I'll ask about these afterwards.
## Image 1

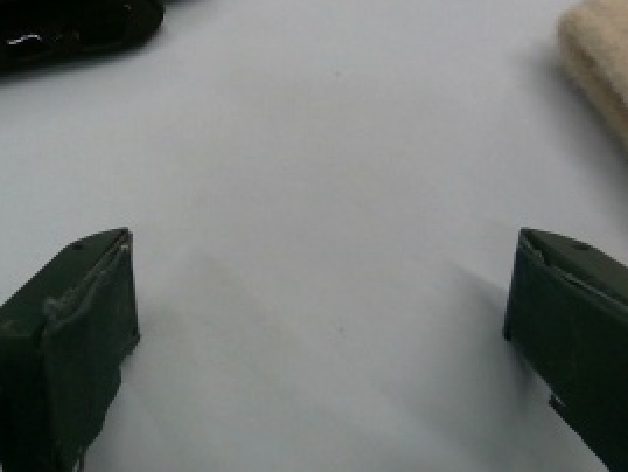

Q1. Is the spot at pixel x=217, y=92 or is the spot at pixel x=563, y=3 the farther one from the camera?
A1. The spot at pixel x=563, y=3

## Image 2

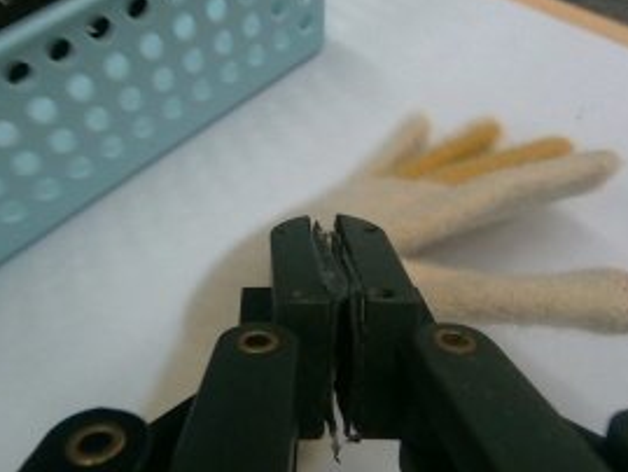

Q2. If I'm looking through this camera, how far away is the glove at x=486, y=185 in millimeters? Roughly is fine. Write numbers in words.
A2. One hundred seventy-seven millimetres

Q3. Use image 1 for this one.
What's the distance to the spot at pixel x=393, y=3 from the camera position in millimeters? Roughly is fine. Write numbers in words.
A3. One hundred fifty-three millimetres

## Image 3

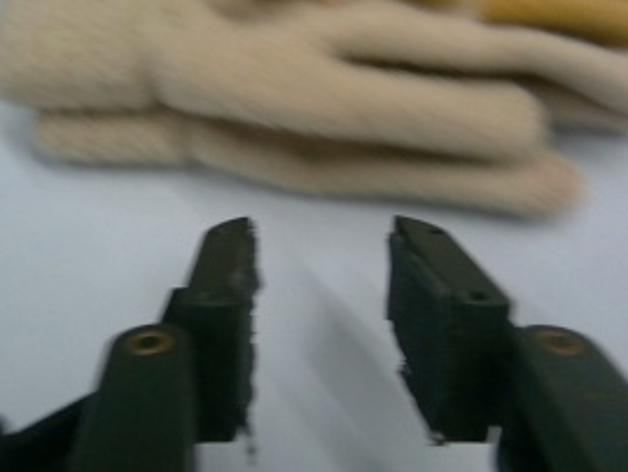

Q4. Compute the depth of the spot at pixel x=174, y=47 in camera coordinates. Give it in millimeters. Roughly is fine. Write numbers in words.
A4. One hundred thirty-three millimetres

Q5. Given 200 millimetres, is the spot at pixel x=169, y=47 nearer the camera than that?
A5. Yes

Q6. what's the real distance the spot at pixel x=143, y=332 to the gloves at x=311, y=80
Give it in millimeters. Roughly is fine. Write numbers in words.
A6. Eighty-five millimetres

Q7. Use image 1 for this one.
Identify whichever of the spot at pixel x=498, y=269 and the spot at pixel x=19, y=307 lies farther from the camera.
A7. The spot at pixel x=498, y=269

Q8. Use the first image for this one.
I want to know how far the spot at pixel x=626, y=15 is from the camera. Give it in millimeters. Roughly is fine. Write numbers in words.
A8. One hundred twenty-five millimetres

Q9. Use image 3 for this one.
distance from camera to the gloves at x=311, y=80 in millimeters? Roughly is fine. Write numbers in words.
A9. One hundred thirty-one millimetres

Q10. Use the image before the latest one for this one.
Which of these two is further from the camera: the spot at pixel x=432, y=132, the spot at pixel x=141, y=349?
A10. The spot at pixel x=432, y=132

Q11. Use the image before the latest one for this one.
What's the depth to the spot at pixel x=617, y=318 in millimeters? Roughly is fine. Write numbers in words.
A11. One hundred sixty-two millimetres

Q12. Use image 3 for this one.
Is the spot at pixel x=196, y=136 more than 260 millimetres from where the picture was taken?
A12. No

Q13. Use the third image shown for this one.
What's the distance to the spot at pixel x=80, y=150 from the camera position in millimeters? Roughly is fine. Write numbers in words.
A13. One hundred fifty-three millimetres

